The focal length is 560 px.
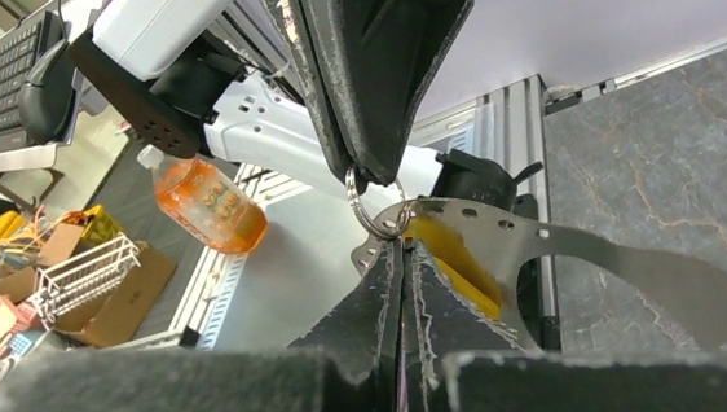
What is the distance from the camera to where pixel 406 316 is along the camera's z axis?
96 millimetres

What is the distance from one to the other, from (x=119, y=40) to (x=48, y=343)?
8.071 ft

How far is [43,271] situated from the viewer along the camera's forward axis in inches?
103.17

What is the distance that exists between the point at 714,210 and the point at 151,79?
0.477 meters

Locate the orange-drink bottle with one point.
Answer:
(207, 205)

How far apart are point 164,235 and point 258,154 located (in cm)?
275.3

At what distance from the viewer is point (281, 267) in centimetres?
78.1

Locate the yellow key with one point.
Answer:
[454, 261]

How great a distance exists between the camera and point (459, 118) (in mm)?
752

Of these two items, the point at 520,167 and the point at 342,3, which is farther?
the point at 520,167

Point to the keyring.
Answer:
(373, 214)

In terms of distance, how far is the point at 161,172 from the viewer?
31.74 inches

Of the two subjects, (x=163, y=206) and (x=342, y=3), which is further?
(x=163, y=206)

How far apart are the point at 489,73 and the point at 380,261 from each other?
2.135ft

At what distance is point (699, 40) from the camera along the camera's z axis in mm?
630

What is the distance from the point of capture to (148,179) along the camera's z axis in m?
3.761

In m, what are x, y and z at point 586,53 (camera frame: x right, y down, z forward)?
(0.281, -0.191, 0.676)

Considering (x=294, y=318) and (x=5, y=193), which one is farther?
(x=5, y=193)

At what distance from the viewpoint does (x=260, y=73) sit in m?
0.493

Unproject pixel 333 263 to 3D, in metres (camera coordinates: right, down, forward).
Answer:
(-0.037, 0.072, 0.718)
